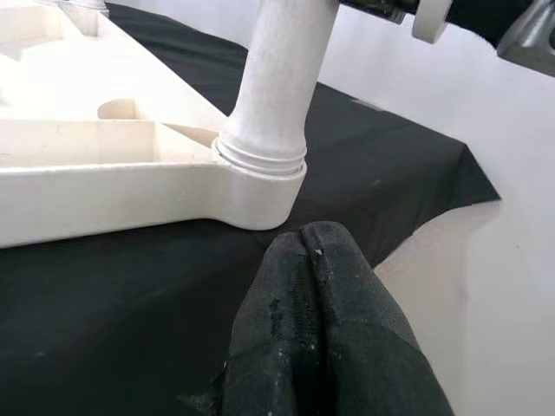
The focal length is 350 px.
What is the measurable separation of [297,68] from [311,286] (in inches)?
5.59

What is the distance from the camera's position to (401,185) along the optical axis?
1.242 feet

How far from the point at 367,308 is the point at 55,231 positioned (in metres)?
0.161

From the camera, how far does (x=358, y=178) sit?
1.099ft

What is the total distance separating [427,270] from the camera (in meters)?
0.665

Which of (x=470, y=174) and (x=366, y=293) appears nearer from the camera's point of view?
(x=366, y=293)

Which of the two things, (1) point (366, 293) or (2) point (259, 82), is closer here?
(1) point (366, 293)

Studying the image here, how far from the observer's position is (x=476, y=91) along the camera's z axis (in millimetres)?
543

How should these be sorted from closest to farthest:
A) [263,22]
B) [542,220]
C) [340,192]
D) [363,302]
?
1. [363,302]
2. [263,22]
3. [340,192]
4. [542,220]

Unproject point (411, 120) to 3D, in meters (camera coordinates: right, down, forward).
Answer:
(0.227, -0.148, 0.612)

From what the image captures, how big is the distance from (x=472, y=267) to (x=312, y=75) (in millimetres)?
562

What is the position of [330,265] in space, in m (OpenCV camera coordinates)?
(0.010, 0.012, 0.071)

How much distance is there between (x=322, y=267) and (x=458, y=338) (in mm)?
724

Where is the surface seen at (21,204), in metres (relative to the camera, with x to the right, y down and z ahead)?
(-0.108, -0.001, 0.146)

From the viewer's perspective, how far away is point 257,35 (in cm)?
18.0

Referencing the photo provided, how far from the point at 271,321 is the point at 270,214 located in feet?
0.506

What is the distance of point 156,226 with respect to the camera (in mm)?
205

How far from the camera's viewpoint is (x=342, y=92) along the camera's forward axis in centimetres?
67.8

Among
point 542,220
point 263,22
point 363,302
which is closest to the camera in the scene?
point 363,302

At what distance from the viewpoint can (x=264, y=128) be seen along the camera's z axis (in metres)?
0.200

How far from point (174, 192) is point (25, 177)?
0.238 ft

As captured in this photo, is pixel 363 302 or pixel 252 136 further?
pixel 252 136

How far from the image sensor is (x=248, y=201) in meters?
0.213
